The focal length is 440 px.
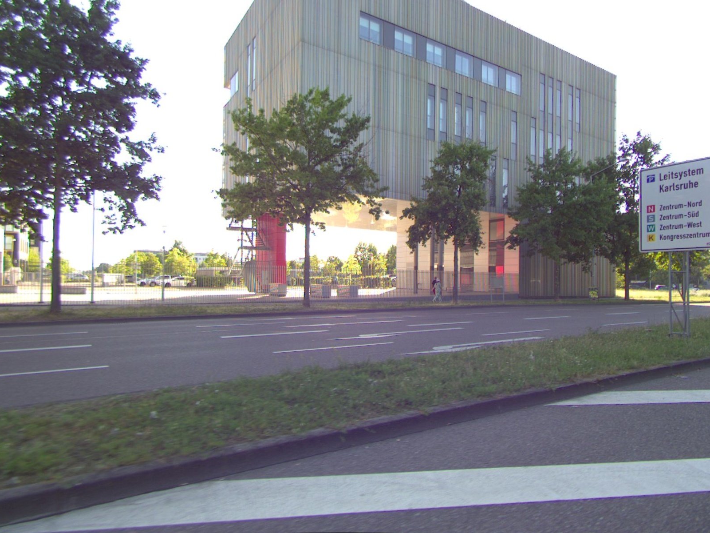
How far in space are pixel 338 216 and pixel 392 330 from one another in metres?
31.7

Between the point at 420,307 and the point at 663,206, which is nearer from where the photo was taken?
the point at 663,206

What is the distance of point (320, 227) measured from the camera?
872 inches

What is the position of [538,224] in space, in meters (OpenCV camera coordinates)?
(12.53, -2.72, 30.12)

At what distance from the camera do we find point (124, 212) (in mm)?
17757

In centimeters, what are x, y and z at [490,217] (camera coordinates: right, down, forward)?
(1296, -454, 4229)

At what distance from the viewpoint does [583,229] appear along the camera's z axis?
33.0 metres

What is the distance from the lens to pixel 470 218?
25259mm

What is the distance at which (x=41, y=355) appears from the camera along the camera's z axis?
792cm

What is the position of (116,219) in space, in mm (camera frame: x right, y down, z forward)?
(-9942, -1875, 18010)

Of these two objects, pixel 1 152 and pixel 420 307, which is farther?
pixel 420 307

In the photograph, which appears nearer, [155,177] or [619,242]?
[155,177]

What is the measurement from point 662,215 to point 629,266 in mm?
32835

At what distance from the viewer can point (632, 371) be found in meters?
6.46

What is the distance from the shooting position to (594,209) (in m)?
30.5

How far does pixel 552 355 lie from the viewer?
6.73m

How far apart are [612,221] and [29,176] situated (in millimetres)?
36852

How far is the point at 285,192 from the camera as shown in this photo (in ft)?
72.8

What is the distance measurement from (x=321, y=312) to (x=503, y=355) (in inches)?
487

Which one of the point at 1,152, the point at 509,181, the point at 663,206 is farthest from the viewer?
the point at 509,181

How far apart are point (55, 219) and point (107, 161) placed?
371 cm

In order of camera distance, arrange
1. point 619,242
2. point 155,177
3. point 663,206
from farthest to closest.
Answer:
1. point 619,242
2. point 155,177
3. point 663,206

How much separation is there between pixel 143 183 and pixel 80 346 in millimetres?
9765
